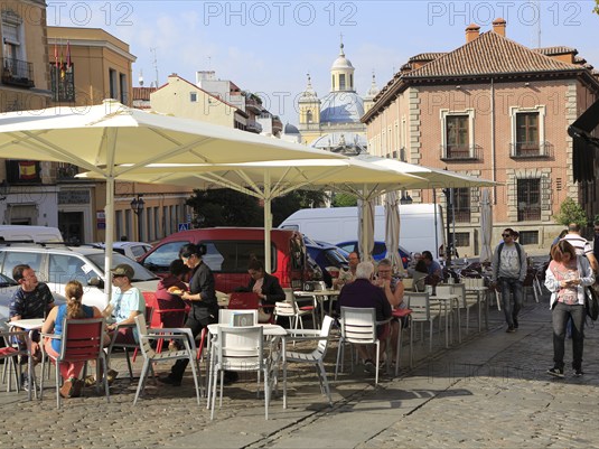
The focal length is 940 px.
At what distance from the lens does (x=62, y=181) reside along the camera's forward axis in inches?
1717

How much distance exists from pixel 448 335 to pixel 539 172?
4034cm

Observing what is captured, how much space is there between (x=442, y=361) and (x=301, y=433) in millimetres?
4753

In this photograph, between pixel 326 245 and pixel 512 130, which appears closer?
pixel 326 245

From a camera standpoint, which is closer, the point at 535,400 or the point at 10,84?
the point at 535,400

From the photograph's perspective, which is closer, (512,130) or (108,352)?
(108,352)

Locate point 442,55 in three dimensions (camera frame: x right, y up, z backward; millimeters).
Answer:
(8557, 10094, -55785)

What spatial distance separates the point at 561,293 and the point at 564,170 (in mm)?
43438

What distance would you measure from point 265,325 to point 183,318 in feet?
4.88

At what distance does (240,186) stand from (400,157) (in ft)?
134

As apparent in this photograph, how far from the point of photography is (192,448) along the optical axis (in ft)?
25.4

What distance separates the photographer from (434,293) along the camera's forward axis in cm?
1511

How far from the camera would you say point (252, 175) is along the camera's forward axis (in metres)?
16.5

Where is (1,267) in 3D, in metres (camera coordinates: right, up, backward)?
(-4.58, -0.65, -14.46)

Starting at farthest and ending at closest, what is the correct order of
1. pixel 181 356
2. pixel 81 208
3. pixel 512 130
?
pixel 512 130, pixel 81 208, pixel 181 356

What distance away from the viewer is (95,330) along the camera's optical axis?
32.0 ft

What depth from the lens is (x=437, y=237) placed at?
98.8ft

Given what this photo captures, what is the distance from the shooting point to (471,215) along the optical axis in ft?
172

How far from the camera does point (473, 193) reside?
5295 cm

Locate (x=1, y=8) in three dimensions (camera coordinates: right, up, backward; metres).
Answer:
(-11.24, 8.16, -35.52)

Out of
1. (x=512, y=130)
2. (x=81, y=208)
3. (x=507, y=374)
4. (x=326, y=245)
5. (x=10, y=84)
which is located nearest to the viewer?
(x=507, y=374)

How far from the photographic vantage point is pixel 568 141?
53.0 metres

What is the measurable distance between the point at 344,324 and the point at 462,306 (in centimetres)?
516
